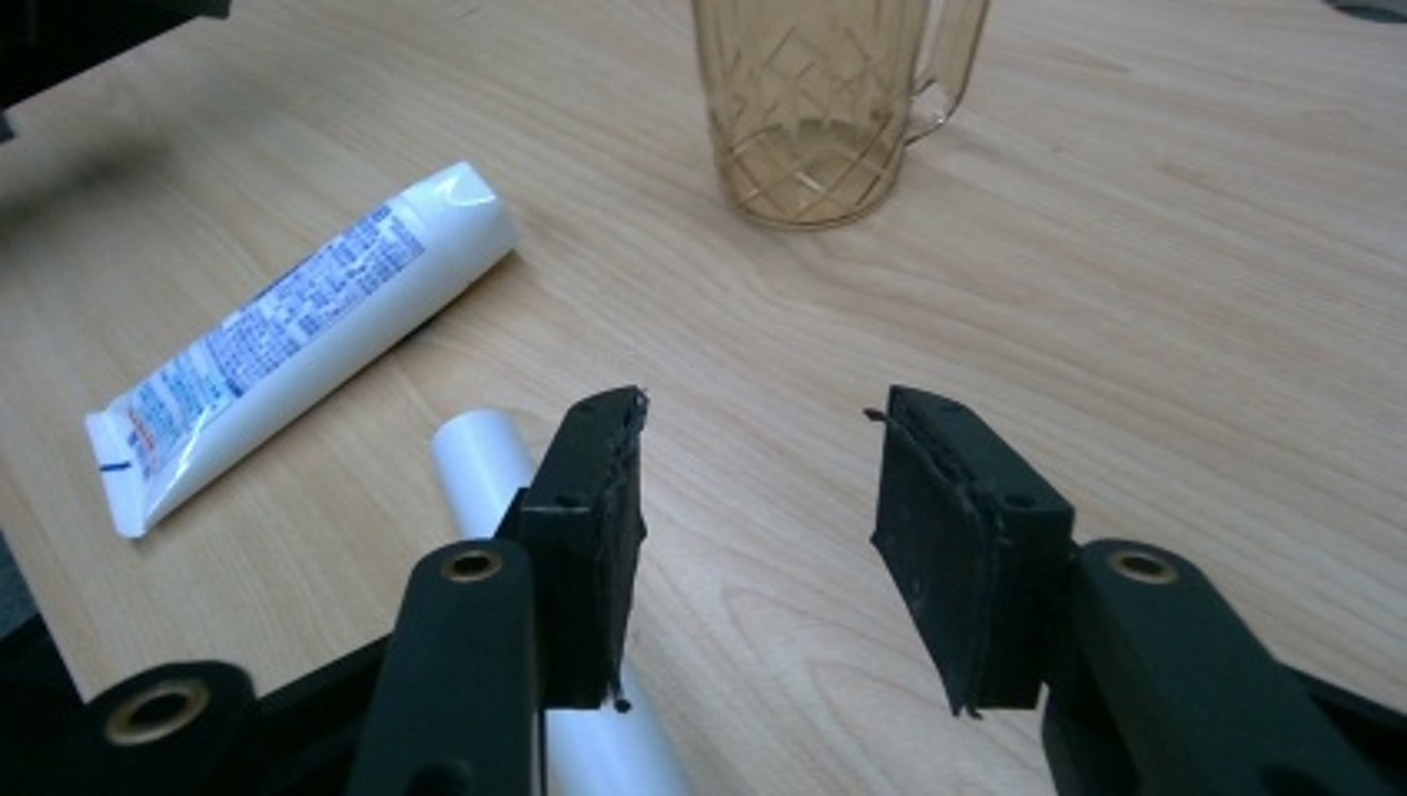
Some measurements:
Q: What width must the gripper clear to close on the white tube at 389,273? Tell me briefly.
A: 0.039 m
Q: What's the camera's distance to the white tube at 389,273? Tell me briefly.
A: Depth: 0.237 m.
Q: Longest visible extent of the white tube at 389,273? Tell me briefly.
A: About 0.157 m.
